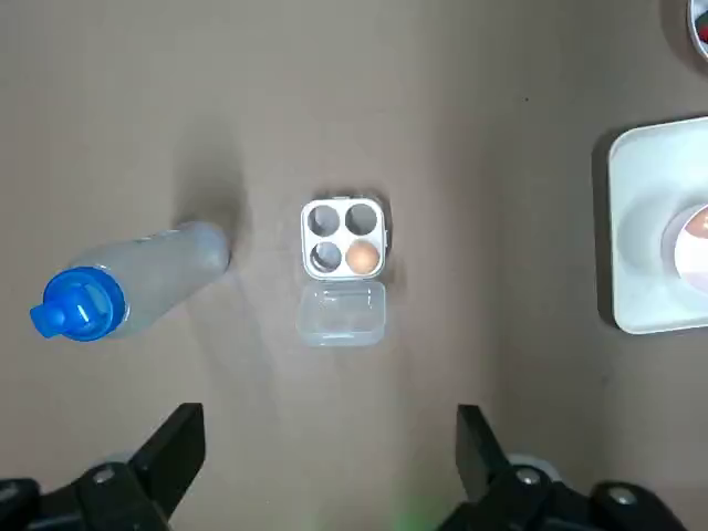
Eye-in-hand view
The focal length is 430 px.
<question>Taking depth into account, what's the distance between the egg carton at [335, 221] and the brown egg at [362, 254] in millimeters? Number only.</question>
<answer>58</answer>
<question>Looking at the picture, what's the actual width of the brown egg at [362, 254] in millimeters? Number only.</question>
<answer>40</answer>
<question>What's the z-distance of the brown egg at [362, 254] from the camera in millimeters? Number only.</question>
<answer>534</answer>
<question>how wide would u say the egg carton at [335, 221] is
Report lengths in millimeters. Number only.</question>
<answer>107</answer>
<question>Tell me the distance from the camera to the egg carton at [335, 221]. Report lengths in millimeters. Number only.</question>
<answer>553</answer>
